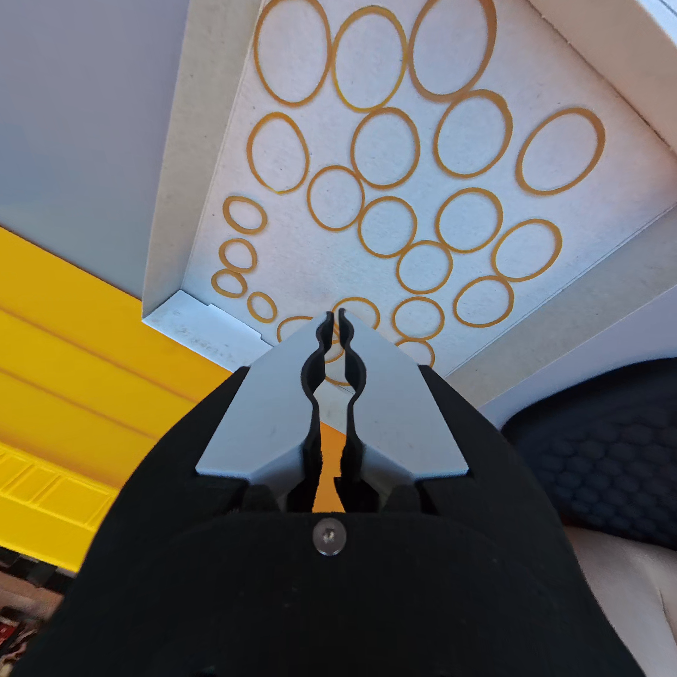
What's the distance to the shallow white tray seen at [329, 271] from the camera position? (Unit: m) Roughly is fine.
0.15 meters.
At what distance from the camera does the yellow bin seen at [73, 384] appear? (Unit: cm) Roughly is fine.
13 centimeters.
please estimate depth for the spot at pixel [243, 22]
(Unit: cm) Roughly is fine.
10 centimeters.
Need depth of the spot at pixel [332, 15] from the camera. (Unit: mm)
98 millimeters.
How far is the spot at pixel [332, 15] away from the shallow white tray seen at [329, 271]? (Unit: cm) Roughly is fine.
9 centimeters.
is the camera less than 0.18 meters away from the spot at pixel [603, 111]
Yes.
